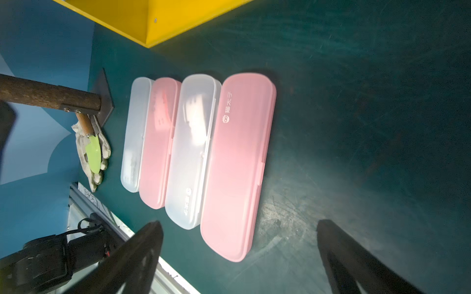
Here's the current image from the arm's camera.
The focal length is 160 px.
Input: Quick one: depth of the pink plastic case at x=241, y=137 (mm)? Tell me briefly.
Output: Close to 208 millimetres.
Input: length the pink plastic case at x=241, y=137 please
In mm, please. Tell me briefly.
Output: Looks like 220 millimetres.
